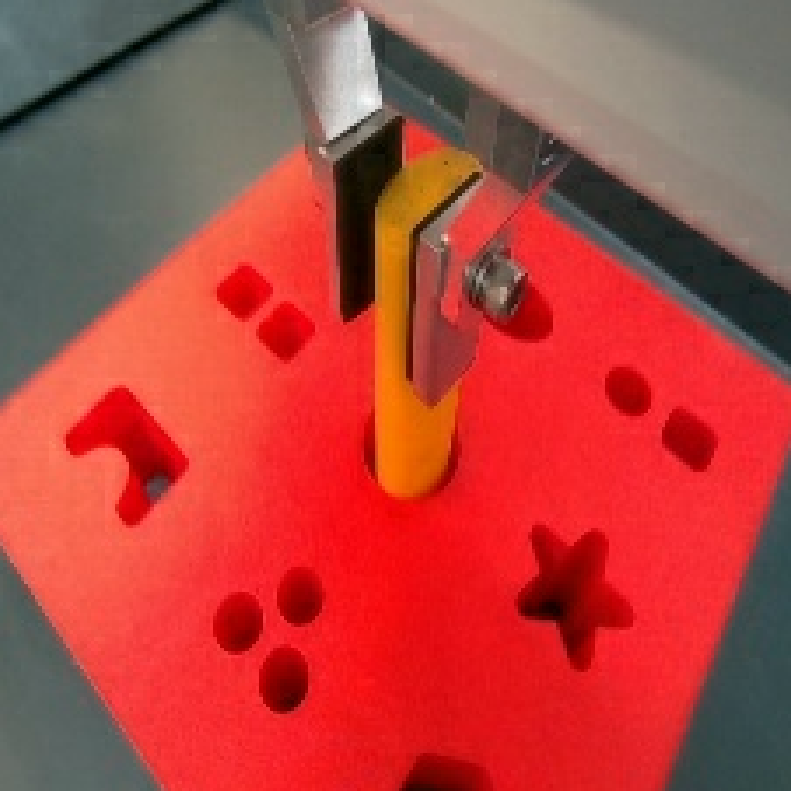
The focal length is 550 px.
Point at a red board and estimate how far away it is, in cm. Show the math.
Location: (285, 642)
Edge pixels: (159, 778), (687, 313)
Span in the image = √((687 - 159)² + (778 - 313)²) = 704 px
Real span ≈ 23.3 cm
Distance = focal length · real span / span in the image = 550 · 23.3 / 704 = 18.2 cm
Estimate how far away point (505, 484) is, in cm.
19.2
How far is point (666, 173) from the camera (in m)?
0.06
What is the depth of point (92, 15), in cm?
36.5
